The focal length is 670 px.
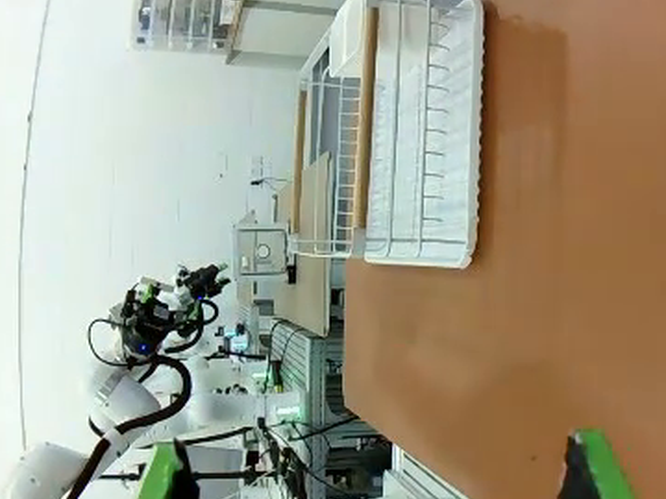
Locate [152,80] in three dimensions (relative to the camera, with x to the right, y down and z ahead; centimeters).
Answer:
(-95.9, -89.5, 338.9)

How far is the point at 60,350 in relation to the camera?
3.151m

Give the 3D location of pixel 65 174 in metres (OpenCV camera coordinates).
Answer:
(-1.370, -0.391, 3.240)

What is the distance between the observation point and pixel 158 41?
3426mm

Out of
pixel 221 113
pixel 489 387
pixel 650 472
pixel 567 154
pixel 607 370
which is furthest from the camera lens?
pixel 221 113

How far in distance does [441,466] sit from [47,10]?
3.365 metres

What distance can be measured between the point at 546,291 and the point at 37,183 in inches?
122.85

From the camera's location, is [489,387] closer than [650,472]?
No

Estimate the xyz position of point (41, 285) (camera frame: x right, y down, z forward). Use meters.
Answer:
(-1.469, 0.165, 3.157)

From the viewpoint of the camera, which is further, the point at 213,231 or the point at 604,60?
the point at 213,231

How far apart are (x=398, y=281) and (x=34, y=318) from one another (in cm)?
259.6

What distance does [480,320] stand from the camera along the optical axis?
0.777 meters

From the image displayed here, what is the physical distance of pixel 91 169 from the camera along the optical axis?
3.273 metres

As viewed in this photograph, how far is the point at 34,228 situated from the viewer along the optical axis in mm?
3175

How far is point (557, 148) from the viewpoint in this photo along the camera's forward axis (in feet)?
2.014

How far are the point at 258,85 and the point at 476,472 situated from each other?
3056mm

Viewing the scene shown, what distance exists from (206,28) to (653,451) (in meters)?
3.472

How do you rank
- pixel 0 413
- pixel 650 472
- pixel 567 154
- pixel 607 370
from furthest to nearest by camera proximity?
pixel 0 413 > pixel 567 154 > pixel 607 370 > pixel 650 472

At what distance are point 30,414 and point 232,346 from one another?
3.657ft

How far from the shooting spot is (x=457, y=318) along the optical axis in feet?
2.786

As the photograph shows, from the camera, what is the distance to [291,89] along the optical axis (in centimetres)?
357.5

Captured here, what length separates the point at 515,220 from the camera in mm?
704

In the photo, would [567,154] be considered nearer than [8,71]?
Yes
